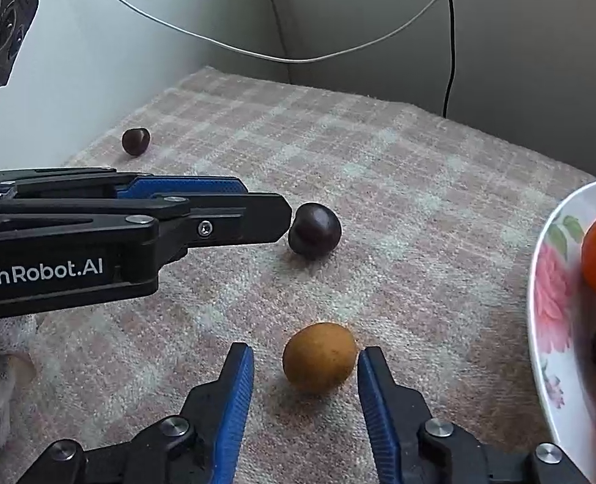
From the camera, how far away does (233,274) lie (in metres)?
0.182

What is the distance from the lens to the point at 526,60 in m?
0.260

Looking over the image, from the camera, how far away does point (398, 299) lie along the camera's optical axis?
155 millimetres

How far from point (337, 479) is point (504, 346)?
82 millimetres

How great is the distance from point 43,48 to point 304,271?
12.42 inches

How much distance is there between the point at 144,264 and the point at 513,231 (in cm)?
16.6

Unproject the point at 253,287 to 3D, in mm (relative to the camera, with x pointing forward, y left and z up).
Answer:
(174, 20, -21)

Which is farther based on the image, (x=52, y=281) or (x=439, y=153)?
(x=439, y=153)

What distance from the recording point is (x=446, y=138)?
223 mm

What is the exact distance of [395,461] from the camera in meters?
0.068

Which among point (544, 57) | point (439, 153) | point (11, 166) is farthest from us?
point (11, 166)

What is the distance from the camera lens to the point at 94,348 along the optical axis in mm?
163

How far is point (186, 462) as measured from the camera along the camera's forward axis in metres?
0.067

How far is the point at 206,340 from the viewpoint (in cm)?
15.8

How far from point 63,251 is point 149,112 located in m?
0.310

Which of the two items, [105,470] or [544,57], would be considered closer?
[105,470]

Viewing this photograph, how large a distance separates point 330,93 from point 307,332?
21.6cm

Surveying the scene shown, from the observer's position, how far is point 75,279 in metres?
0.072

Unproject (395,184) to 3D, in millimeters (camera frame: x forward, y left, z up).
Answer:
(203, -54, 32)

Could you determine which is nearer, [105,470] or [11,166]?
[105,470]

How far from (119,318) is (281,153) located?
0.467 feet

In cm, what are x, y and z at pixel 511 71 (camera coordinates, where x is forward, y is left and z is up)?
(27.7, -19.3, 15.7)

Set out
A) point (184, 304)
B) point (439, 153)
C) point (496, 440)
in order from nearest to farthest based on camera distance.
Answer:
point (496, 440) < point (184, 304) < point (439, 153)
